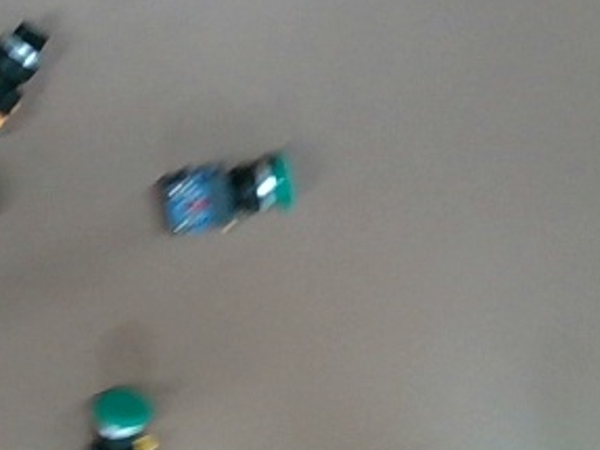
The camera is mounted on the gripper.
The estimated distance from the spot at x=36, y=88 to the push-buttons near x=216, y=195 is 13 cm.
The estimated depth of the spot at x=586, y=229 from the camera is 61 cm.
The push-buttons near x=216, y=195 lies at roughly 50 cm from the camera.
